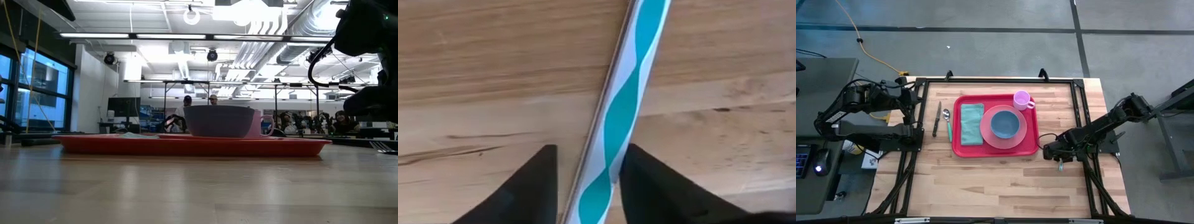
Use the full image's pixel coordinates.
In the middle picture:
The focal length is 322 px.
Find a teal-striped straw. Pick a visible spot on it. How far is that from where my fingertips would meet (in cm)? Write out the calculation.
Where the fingertips would meet: at (586, 155), depth ≈ 10.9 cm
Teal-striped straw: at (623, 101), depth ≈ 9.1 cm
Forward = object depth - fingertip depth = 9.1 - 10.9 = -1.8 cm
Right of the fingertips ≈ 0.9 cm
Down from the fingertips ≈ -1.8 cm
Distance = sqrt(forward^2 + right^2 + down^2) = sqrt((-1.8)^2 + 0.9^2 + (-1.8)^2) = 2.7 cm
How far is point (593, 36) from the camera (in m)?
0.08
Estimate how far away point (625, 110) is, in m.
0.09
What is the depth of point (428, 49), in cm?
8.0
